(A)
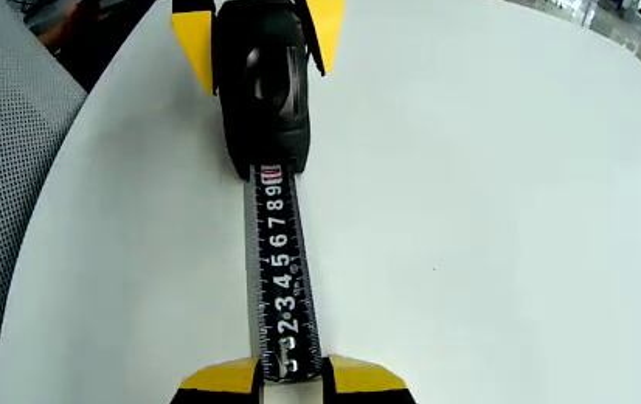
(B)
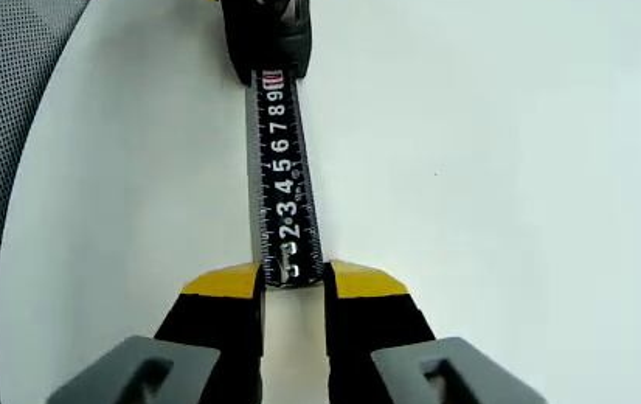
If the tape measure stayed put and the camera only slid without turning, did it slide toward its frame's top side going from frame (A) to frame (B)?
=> no
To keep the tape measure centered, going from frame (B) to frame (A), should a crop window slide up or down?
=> down
